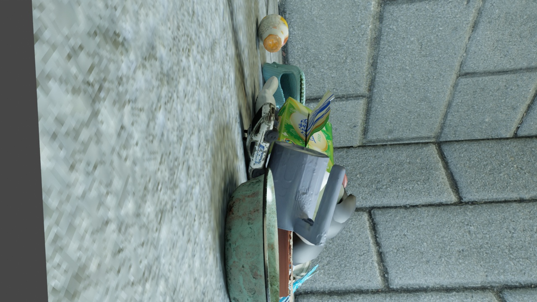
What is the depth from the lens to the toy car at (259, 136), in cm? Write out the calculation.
Edges: (274, 105), (248, 178)
Real span across the line of sight ≈ 10.0 cm
Span in the image = √((274 − 248)² + (178 − 105)²) = 77 px
Focal length ≈ 380 px
Distance from the camera = focal length × real span ÷ span in the image = 380 × 10.0 ÷ 77 = 49.4 cm
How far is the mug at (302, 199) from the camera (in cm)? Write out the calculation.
Edges: (311, 148), (288, 230)
Real span across the line of sight ≈ 11.4 cm
Span in the image = √((311 − 288)² + (230 − 148)²) = 85 px
Distance from the camera = focal length × real span ÷ span in the image = 380 × 11.4 ÷ 85 = 51.0 cm
